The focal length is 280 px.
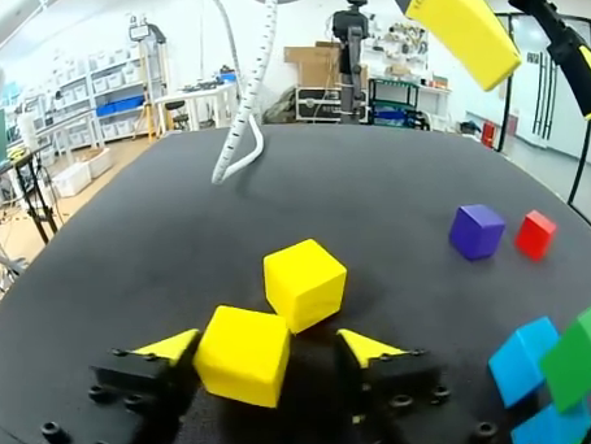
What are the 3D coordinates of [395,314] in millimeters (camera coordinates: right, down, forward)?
(55, 50, 137)

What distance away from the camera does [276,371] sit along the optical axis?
0.08 metres

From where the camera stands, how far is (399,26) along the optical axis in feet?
10.88

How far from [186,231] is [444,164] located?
0.34 metres

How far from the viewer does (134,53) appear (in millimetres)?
3102

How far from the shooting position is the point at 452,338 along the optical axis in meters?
0.12

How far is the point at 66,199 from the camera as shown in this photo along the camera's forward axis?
2061 mm

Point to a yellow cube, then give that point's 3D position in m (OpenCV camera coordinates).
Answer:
(242,357), at (-0.018, 0.047, 0.085)

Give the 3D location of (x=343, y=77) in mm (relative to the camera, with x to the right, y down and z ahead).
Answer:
(447, -1309, 2214)

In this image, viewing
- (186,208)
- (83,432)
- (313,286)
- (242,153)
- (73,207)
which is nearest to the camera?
(83,432)

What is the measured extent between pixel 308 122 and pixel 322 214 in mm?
3646

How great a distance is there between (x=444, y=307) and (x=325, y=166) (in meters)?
0.21

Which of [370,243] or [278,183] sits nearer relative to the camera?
[370,243]

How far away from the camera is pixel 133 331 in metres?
0.12

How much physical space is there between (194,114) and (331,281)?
2.73 meters

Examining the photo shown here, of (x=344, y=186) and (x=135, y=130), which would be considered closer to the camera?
(x=344, y=186)

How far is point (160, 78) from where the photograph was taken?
3.47 metres

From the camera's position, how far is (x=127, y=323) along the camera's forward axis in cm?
12.5
